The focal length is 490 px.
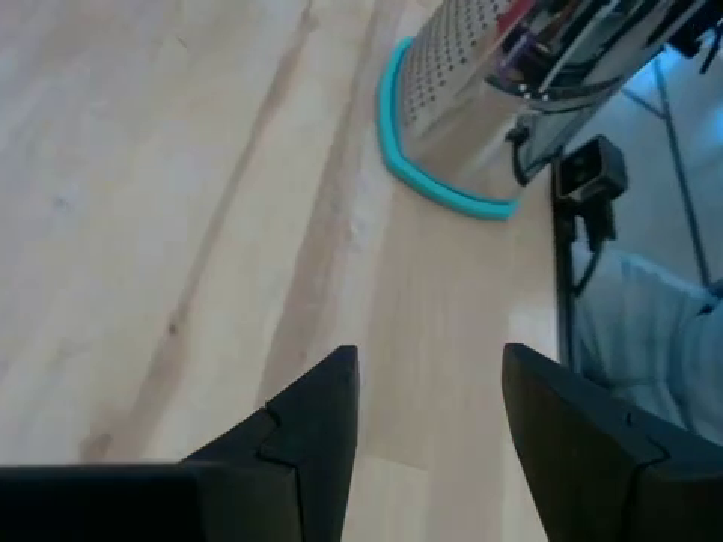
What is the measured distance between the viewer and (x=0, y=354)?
190 millimetres

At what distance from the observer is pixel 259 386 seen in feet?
0.746

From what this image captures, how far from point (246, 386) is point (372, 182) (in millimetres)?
154

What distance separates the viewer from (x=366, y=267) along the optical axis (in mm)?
283

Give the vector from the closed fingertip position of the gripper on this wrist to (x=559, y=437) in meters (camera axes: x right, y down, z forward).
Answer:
(0.017, 0.007, -0.033)

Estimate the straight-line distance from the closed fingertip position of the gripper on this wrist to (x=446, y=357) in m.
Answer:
0.177

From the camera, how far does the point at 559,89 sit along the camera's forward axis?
10.26 inches

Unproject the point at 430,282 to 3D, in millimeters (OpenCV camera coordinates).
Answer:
(43, 7, 299)

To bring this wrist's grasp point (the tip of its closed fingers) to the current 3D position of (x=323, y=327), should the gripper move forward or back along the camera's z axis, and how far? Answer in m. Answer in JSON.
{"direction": "forward", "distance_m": 0.146}

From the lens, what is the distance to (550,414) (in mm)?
80

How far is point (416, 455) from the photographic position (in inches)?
9.68

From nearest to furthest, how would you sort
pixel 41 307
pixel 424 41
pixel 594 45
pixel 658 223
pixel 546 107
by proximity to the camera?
1. pixel 41 307
2. pixel 594 45
3. pixel 546 107
4. pixel 424 41
5. pixel 658 223

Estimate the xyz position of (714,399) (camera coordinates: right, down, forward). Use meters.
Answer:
(0.414, 0.151, 0.546)

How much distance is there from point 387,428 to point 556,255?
0.202 metres

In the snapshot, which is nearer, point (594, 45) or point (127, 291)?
point (127, 291)

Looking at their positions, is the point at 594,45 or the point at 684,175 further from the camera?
the point at 684,175

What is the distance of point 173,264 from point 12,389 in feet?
0.261

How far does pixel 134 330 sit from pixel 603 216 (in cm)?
32.0

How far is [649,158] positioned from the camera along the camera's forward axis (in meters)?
2.305

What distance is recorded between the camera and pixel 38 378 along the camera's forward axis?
0.192 metres

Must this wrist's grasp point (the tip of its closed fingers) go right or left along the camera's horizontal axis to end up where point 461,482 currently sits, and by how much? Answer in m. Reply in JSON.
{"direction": "right", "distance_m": 0.037}

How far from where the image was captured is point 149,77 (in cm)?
27.5

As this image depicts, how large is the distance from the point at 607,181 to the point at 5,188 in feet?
1.193

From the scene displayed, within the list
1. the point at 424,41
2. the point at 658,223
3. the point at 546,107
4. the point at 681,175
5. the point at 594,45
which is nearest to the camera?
the point at 594,45

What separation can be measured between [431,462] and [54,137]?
24.3 centimetres

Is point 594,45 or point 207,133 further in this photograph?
point 207,133

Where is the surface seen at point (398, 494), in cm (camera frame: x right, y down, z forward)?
(1.8, 10.8, 23.3)
